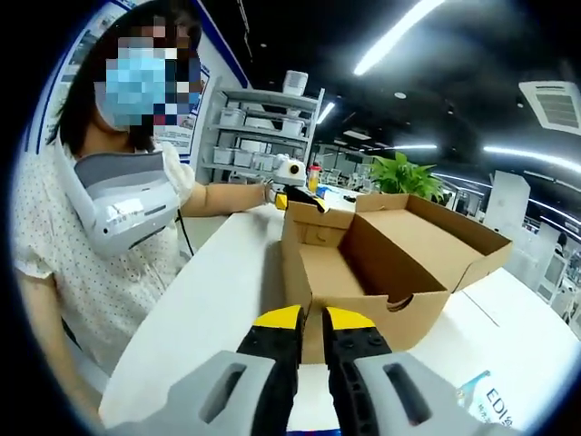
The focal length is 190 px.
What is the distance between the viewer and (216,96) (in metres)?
2.015

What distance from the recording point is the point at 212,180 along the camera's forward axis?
2.735m

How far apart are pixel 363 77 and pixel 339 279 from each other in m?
3.367

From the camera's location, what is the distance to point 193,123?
5.679ft

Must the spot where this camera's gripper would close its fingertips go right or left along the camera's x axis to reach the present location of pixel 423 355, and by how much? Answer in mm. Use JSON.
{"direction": "right", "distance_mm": 138}

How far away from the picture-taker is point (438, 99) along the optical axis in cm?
204.1

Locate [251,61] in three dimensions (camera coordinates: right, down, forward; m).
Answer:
(-0.944, -2.815, 2.380)

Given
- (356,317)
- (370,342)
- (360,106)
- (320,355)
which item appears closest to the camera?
(370,342)

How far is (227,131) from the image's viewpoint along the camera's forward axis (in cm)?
249.3

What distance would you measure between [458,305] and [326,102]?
15.019ft

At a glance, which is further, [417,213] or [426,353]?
[417,213]

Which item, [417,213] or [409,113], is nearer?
[417,213]

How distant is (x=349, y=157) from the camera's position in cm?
539.5

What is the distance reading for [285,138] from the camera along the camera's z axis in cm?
252.9

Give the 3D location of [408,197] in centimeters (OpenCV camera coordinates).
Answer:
(27.5, -6.4, 45.6)

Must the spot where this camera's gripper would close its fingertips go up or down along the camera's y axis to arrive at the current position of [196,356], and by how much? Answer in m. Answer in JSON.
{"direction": "down", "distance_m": 0.069}

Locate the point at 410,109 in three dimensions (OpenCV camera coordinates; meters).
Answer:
(2.024, -2.161, 2.816)

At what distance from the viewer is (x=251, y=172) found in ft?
8.100

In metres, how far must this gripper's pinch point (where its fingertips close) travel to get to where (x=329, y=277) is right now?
0.191

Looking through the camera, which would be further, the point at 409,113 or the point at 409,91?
the point at 409,113

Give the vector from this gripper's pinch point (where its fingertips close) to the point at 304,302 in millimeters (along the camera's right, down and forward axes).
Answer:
(-12, 7, 12)

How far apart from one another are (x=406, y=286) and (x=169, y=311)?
294 mm

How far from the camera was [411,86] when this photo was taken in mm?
2100

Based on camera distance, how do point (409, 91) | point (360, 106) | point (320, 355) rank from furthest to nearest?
point (360, 106), point (409, 91), point (320, 355)

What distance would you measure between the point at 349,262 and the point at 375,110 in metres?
4.236

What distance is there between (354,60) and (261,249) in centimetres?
300.6

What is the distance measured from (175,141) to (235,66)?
5.958 ft
